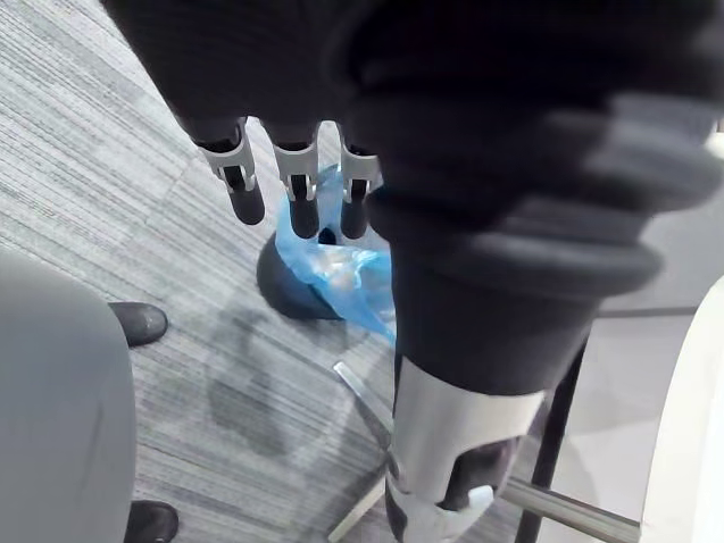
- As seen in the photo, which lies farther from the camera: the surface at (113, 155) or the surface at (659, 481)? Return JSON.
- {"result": "surface at (113, 155)"}
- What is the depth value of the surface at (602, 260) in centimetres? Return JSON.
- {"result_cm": 5.1}
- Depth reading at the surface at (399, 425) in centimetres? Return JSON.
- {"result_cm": 8.6}
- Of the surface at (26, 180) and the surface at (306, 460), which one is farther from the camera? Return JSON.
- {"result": "surface at (306, 460)"}
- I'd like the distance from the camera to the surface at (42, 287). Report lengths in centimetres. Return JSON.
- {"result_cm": 18.1}
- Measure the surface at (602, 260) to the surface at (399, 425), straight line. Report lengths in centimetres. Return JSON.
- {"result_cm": 6.1}
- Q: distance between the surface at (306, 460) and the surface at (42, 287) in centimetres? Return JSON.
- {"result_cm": 56.0}
